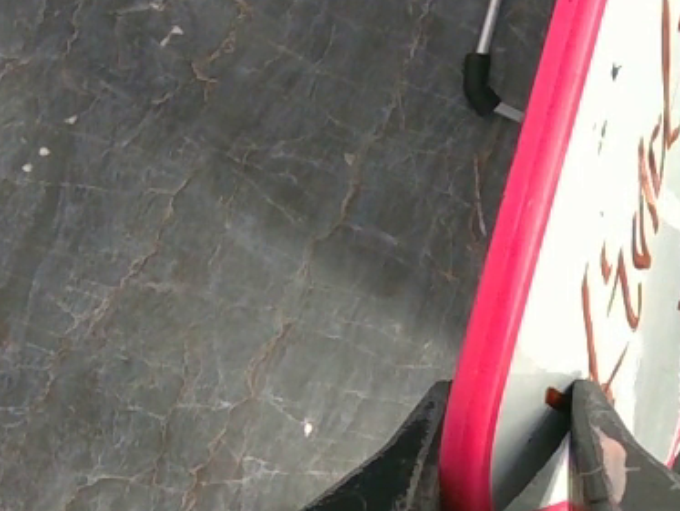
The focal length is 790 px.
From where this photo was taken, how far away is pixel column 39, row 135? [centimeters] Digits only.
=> 28.7
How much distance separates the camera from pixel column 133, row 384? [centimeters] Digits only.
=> 29.5
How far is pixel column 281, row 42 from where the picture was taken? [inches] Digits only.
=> 12.3
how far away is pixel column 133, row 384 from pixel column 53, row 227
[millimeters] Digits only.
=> 59
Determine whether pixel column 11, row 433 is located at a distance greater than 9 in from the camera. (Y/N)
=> Y
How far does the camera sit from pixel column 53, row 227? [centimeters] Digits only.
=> 28.8
